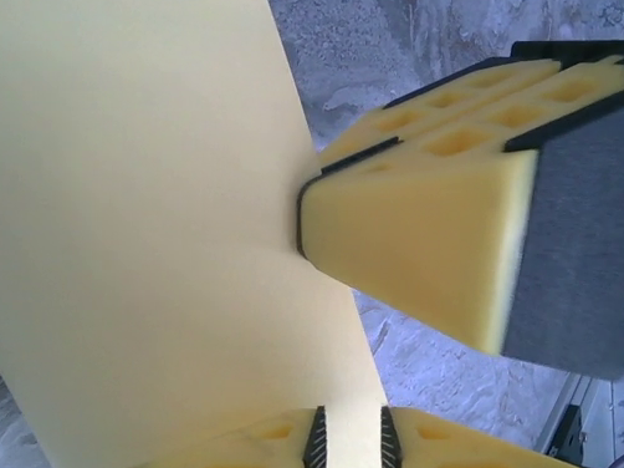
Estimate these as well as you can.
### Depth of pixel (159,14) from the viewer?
Approximately 3.1 in.

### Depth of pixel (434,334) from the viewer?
Approximately 10.1 in.

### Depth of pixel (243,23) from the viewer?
Approximately 3.3 in.

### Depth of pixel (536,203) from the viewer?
Approximately 2.8 in.

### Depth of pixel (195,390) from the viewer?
Approximately 3.5 in.

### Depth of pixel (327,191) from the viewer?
Approximately 3.3 in.

